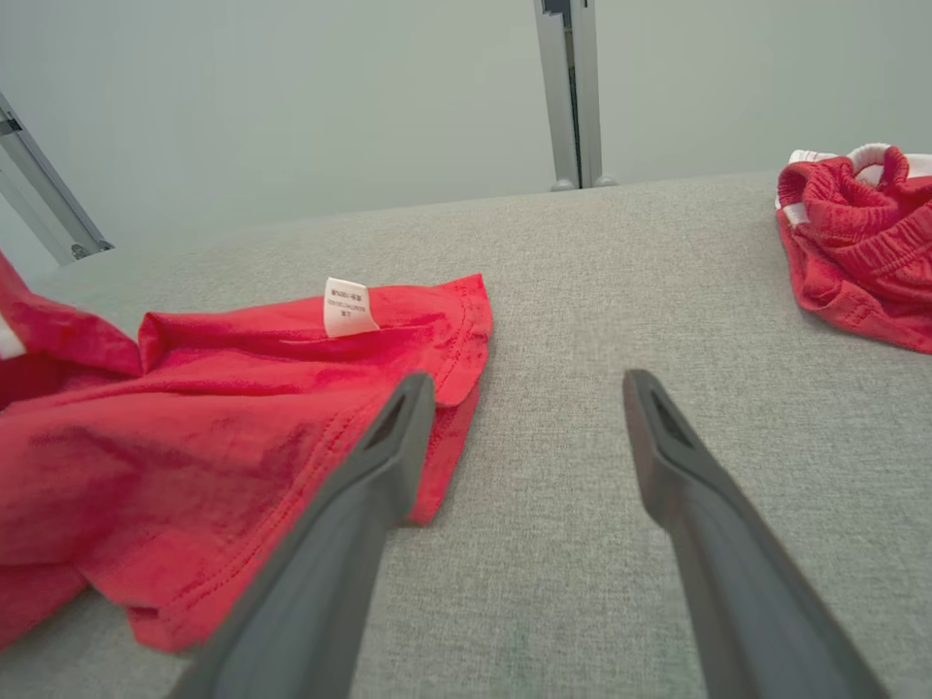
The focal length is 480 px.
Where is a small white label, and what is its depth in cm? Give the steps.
Location: (349, 309)
Opposite edges: (343, 280), (353, 334)
Apparent span = sqrt((353 - 343)^2 + (334 - 280)^2) = 55 px
Real span ≈ 2.7 cm
Depth = focal length * real span / apparent span = 480 * 2.7 / 55 = 23.6 cm
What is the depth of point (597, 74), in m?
0.676
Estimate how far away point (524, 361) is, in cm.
24.4
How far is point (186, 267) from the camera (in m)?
0.425
